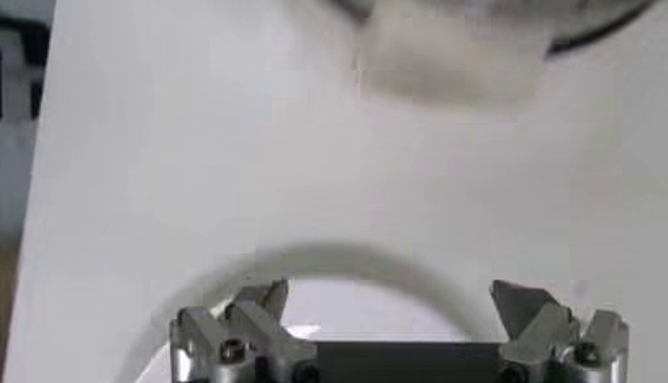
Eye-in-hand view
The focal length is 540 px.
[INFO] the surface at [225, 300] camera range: 424 mm
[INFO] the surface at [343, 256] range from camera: 435 mm
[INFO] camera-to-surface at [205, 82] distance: 435 mm
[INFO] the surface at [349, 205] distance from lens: 437 mm
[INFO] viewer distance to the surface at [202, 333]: 164 mm
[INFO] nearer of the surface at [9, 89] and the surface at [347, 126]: the surface at [347, 126]
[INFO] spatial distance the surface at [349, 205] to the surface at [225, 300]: 120 mm
